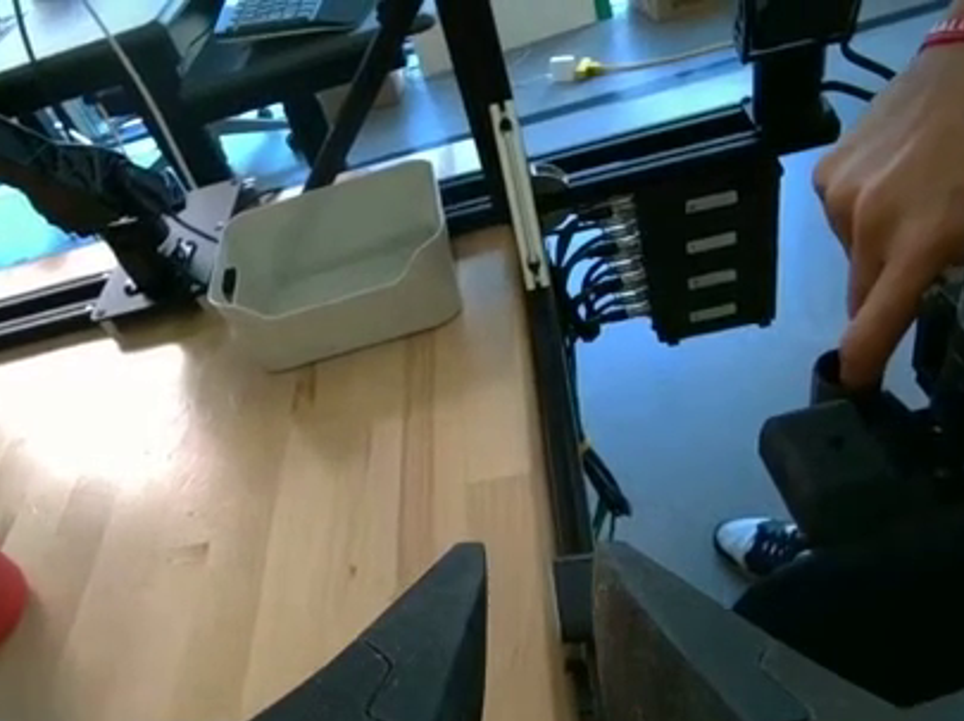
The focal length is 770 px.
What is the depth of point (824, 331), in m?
1.701
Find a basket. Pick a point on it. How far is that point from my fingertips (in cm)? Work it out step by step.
Where the fingertips would meet: at (535, 570), depth ≈ 11.0 cm
Basket: at (339, 262), depth ≈ 71.1 cm
Ahead = object depth − fingertip depth = 71.1 − 11.0 = 60.1 cm
Right of the fingertips ≈ -12.5 cm
Down from the fingertips ≈ -17.9 cm
Distance = √(ahead² + right² + down²) = √(60.1² + (-12.5)² + (-17.9)²) = 63.9 cm
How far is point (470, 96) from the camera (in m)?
0.621
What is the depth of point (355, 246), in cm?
70.4
